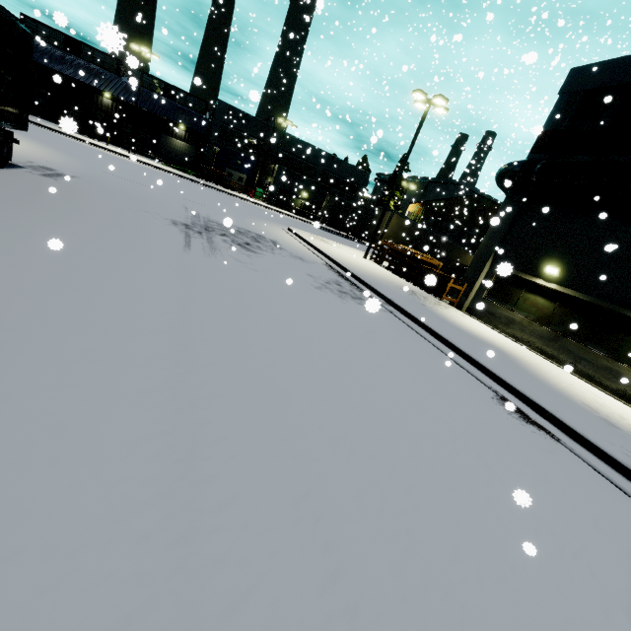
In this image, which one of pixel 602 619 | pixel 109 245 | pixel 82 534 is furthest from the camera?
pixel 109 245

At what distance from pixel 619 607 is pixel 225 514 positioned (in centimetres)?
364

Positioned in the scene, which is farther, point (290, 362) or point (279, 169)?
point (279, 169)

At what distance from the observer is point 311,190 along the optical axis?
42594 millimetres

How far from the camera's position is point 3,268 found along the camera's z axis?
4348mm

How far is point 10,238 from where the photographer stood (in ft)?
17.4

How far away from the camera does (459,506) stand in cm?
330

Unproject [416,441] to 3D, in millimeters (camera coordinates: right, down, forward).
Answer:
(1321, 1644, 4125)

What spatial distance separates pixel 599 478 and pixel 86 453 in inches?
274

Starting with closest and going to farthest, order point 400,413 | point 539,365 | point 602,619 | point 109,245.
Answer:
point 602,619
point 400,413
point 109,245
point 539,365

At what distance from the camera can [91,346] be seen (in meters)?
3.51

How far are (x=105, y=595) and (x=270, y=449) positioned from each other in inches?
61.5

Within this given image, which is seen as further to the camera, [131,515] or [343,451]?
[343,451]

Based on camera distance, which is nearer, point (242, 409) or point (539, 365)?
point (242, 409)

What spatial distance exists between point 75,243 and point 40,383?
450 cm

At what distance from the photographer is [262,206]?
121 feet

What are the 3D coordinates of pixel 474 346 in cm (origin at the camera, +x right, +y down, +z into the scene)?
(462, 90, 916)

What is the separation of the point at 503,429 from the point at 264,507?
4648 mm

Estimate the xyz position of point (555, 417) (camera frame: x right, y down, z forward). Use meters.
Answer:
(4.71, 2.00, 6.19)

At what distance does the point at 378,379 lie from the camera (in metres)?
5.43

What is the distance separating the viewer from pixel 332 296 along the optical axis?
31.8ft

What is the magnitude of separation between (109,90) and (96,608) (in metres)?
53.5

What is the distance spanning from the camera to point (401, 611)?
2.16 metres
